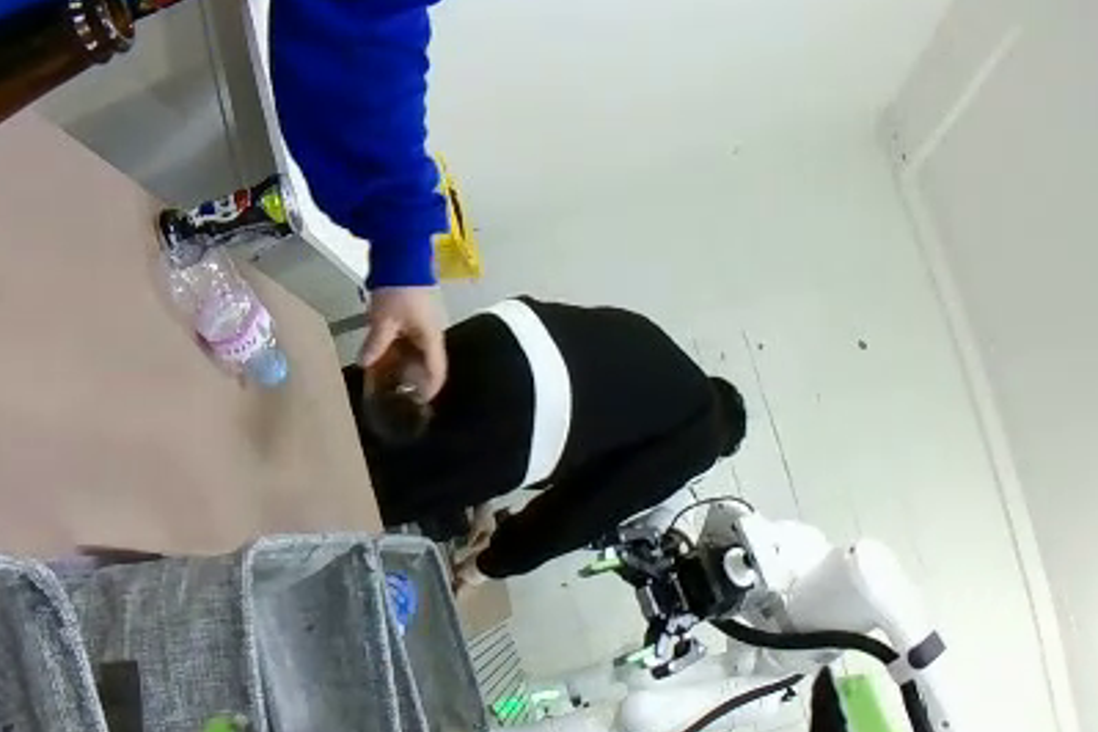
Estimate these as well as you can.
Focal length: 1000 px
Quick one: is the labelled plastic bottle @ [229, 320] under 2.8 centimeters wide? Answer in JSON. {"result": false}
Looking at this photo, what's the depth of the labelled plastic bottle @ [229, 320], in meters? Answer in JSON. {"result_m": 0.779}
